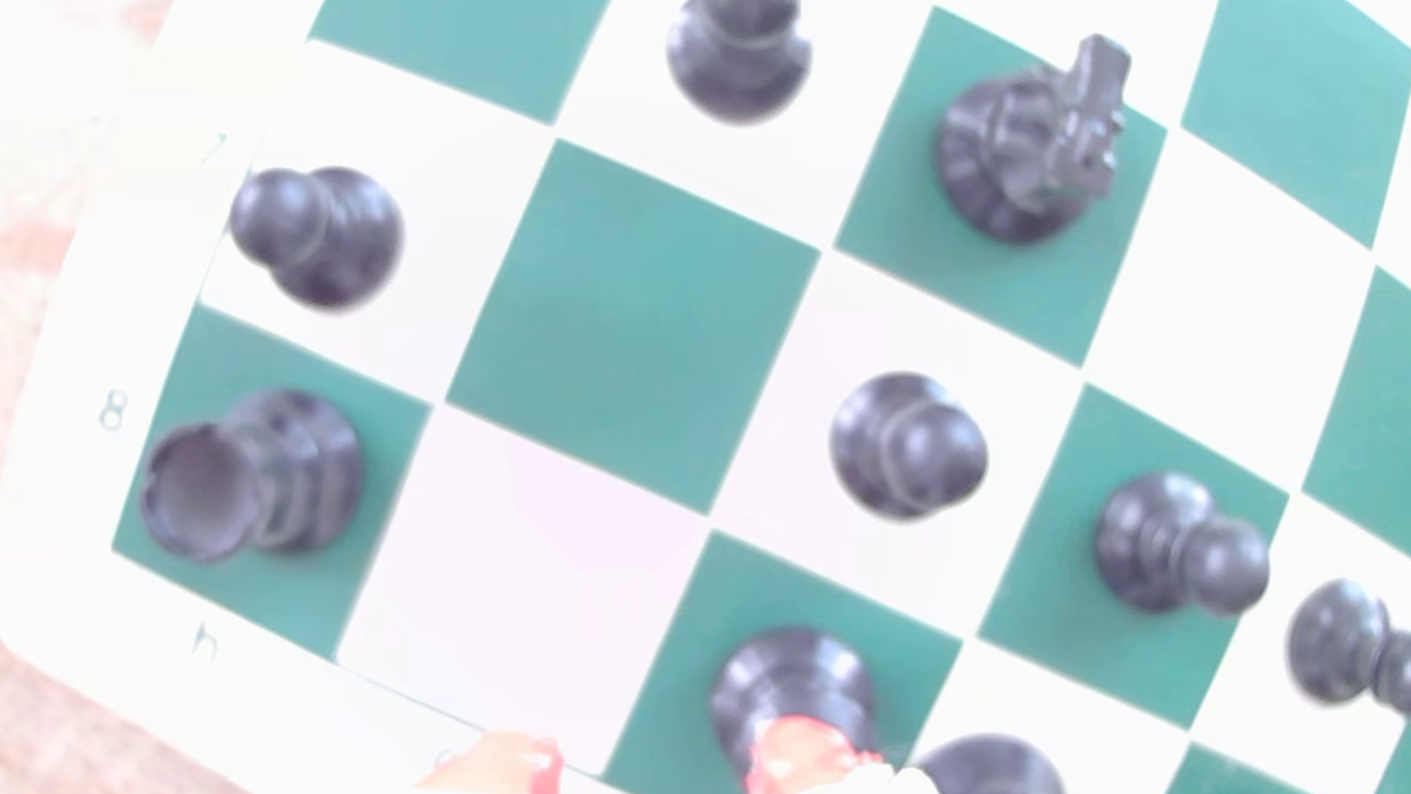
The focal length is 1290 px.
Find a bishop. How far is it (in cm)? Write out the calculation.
Position in the image: (793, 676)
Edge pixels: (709, 711), (868, 679)
Apparent span = sqrt((868 - 709)^2 + (711 - 679)^2) = 162 px
Physical span: about 2.0 cm
Depth = focal length * physical span / apparent span = 1290 * 2.0 / 162 = 15.9 cm
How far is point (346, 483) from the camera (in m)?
0.157
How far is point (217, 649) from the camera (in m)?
0.165
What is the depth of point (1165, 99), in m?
0.152
